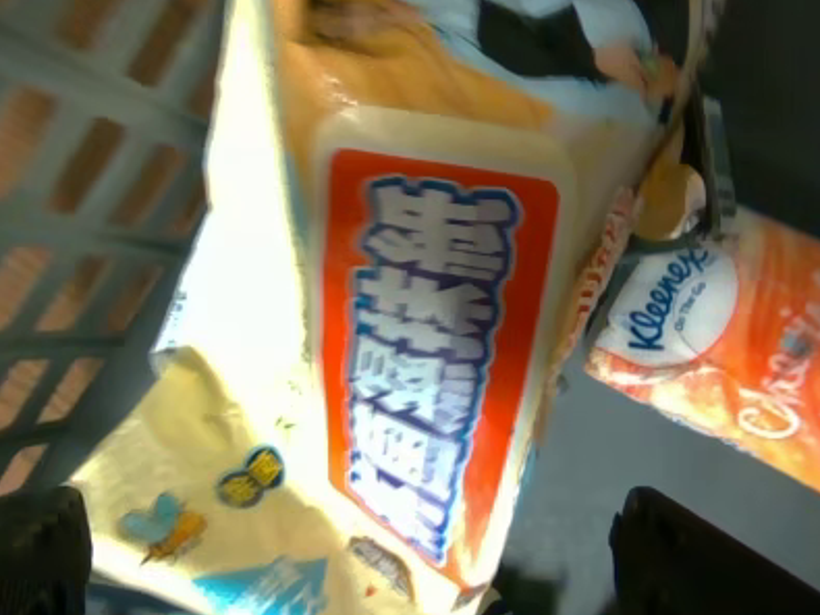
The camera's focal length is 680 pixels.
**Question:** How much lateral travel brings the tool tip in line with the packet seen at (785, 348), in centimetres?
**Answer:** Right: 10.4 cm.

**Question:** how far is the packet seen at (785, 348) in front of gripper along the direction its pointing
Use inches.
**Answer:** Approximately 2.5 in.

